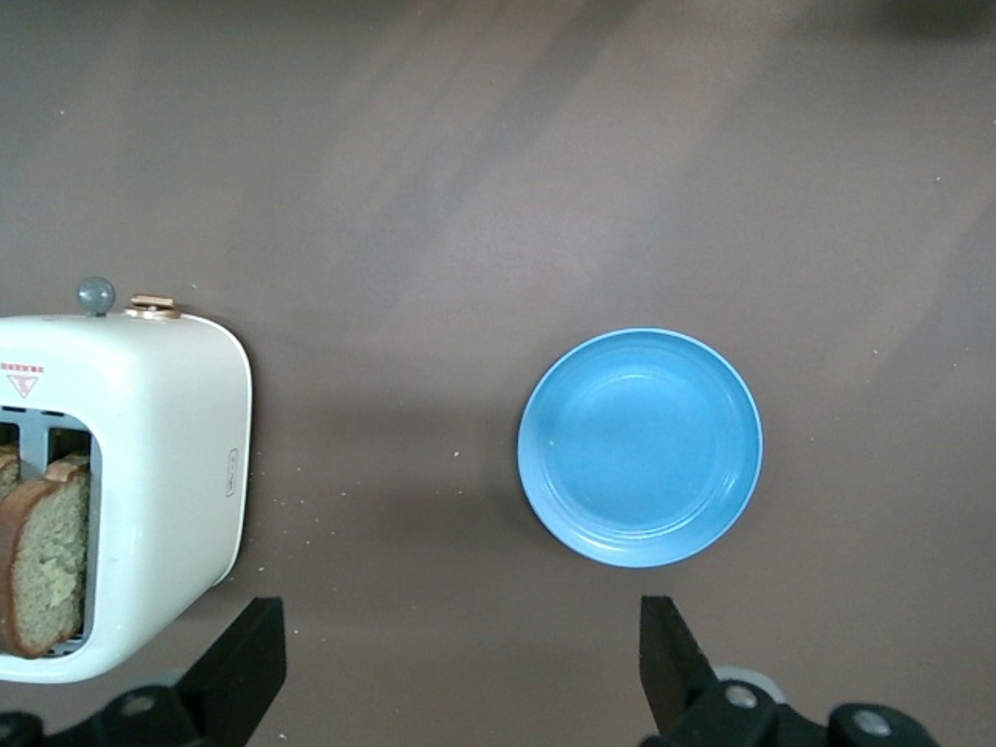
Starting from the centre of the picture, which direction leads away from the white toaster at (x=156, y=467), left or right?
Options: right | left
right
If a plan requires the white toaster at (x=156, y=467) to be right of the gripper in the camera view, is that requirement met?
Options: yes | no
no
